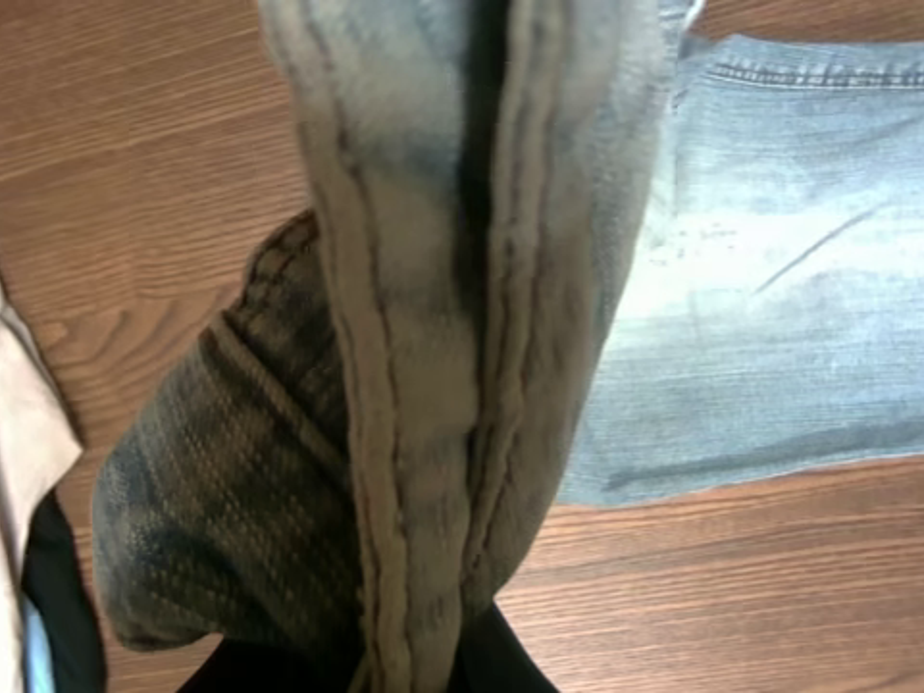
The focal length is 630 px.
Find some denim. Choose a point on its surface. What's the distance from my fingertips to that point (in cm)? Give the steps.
Where the fingertips would meet: at (365, 569), depth ≈ 9.5 cm
Denim: at (795, 359), depth ≈ 33.0 cm
Ahead = object depth − fingertip depth = 33.0 − 9.5 = 23.5 cm
Right of the fingertips ≈ 22.7 cm
Down from the fingertips ≈ -2.8 cm
Distance = √(ahead² + right² + down²) = √(23.5² + 22.7² + (-2.8)²) = 32.8 cm
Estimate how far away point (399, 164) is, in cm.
8.9
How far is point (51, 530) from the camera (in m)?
0.371
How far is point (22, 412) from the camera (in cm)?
35.0
